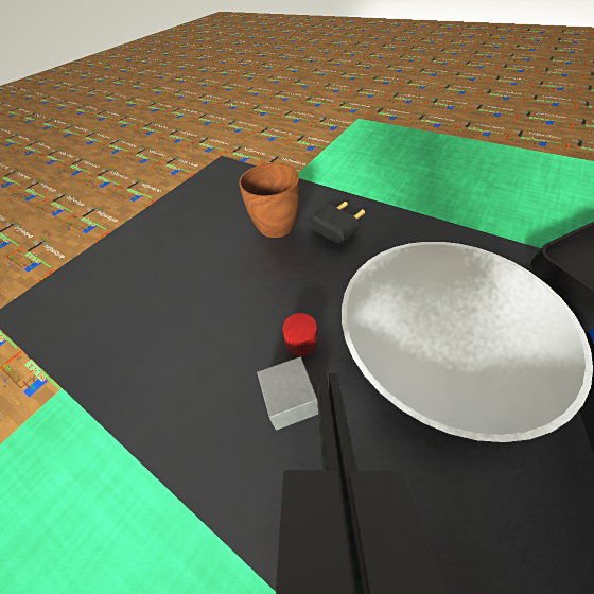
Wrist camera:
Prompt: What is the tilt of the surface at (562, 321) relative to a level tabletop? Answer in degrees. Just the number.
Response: 61

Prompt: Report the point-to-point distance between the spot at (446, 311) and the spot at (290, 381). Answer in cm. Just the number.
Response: 11.6

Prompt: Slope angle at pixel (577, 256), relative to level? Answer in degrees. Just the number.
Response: 0

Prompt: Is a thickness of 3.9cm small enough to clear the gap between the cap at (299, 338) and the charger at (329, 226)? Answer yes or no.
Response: Yes.

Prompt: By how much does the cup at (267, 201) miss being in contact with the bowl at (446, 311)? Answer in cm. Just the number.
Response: 7.8

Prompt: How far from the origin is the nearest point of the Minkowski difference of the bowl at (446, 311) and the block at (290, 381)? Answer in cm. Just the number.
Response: 2.5

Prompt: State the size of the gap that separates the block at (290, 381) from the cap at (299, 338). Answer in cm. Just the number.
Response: 1.2

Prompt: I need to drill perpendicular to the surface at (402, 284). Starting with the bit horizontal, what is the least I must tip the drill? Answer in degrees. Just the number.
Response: 56

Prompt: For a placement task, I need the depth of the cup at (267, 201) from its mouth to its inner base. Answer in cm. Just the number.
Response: 4.4

